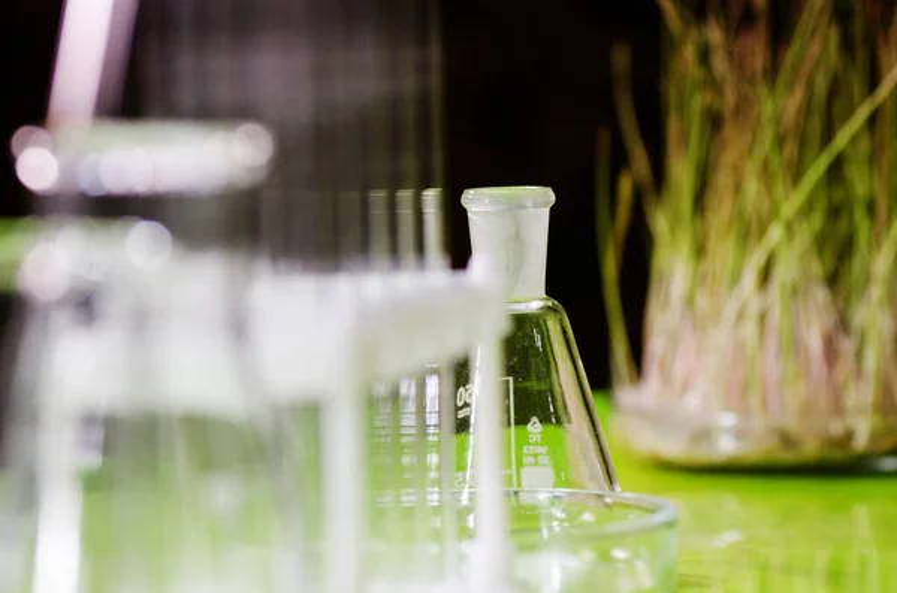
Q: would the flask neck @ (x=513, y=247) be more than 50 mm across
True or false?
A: false
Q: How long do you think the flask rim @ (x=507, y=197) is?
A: 25 mm
